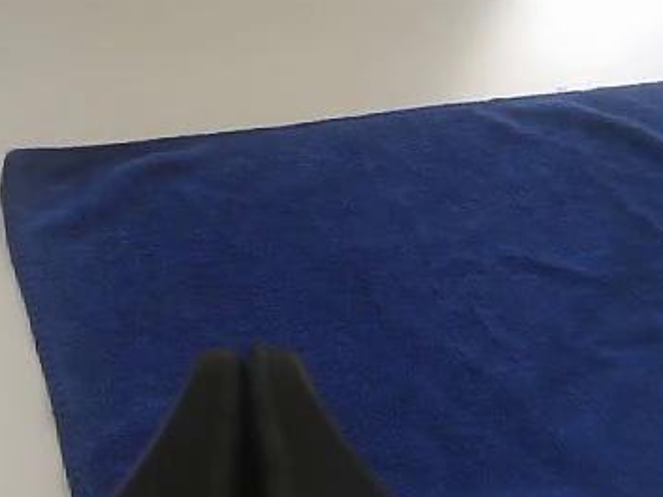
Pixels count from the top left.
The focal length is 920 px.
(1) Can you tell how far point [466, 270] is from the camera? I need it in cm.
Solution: 43.4 cm or so.
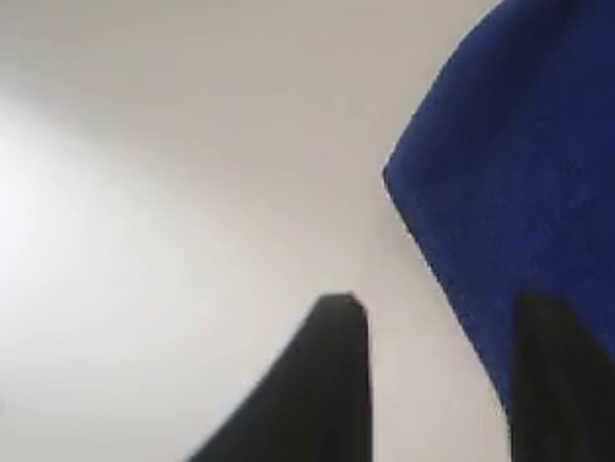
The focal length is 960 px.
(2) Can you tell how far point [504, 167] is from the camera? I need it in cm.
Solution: 32.9 cm or so.
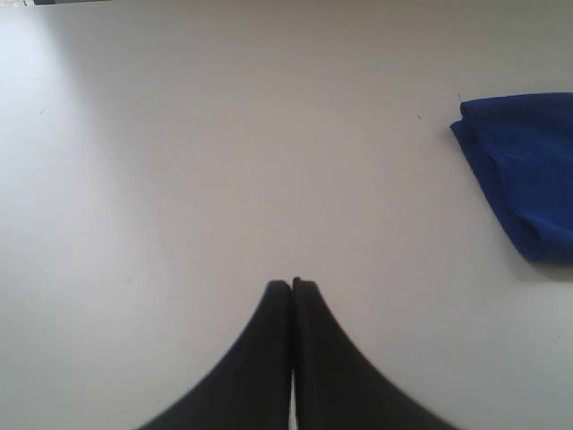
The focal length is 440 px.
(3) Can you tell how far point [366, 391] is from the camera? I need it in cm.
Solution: 6.8 cm or so.
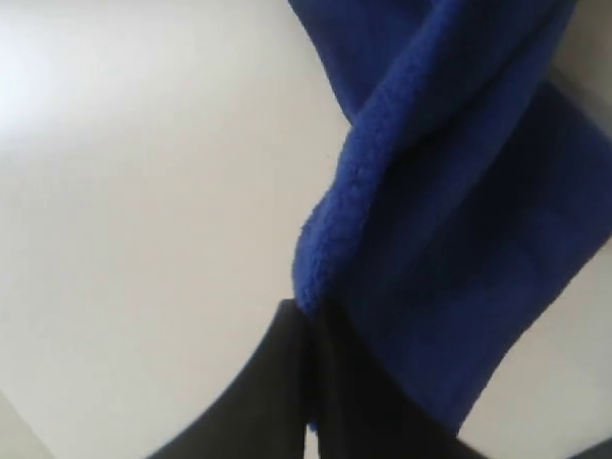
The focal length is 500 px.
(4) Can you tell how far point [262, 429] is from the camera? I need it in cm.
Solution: 6.9 cm or so.
